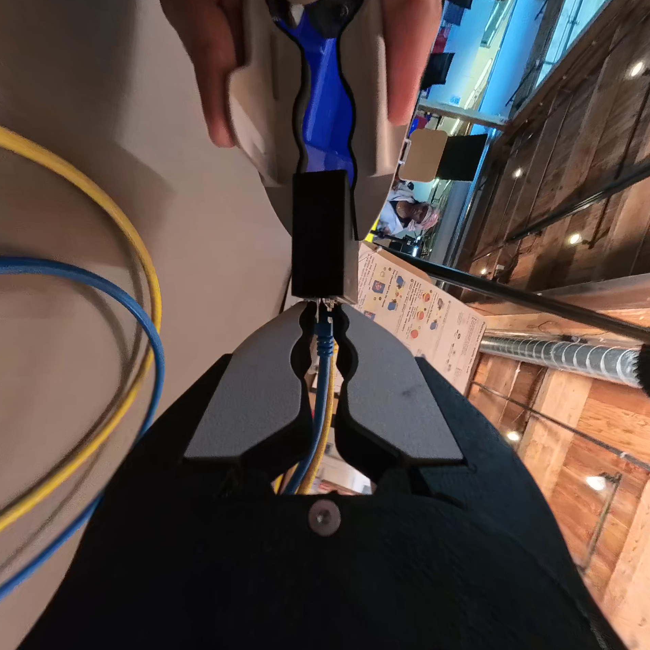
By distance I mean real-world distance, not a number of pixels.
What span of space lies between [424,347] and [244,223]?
477mm

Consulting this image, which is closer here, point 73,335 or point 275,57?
point 275,57

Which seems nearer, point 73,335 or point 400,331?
point 73,335

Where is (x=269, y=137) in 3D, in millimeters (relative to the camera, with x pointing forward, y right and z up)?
(120, -24, 82)

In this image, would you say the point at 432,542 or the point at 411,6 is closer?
the point at 432,542

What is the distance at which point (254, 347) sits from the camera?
9.8 centimetres

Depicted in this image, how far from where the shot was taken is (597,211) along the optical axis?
3.582 m

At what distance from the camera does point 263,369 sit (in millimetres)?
88

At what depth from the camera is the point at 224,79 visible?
0.320ft

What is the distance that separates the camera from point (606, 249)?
9.599ft

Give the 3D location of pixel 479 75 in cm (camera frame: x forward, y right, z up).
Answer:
(498.3, 278.4, 450.0)

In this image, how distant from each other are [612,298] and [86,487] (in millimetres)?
3289

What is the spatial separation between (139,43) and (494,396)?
508.0cm

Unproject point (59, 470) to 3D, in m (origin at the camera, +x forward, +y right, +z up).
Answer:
(0.158, -0.154, -0.084)

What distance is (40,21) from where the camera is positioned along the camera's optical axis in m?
0.096

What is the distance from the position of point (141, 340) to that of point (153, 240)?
0.229 feet

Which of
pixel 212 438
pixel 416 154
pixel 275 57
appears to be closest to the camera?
pixel 212 438

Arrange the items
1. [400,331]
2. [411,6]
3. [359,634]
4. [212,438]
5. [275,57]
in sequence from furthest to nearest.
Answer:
[400,331] → [275,57] → [411,6] → [212,438] → [359,634]

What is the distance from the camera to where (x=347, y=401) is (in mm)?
78

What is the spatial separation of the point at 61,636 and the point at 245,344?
7.1 centimetres

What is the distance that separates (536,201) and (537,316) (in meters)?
2.996

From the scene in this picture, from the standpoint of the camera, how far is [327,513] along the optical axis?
0.052m

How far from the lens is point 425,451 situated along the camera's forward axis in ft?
0.215
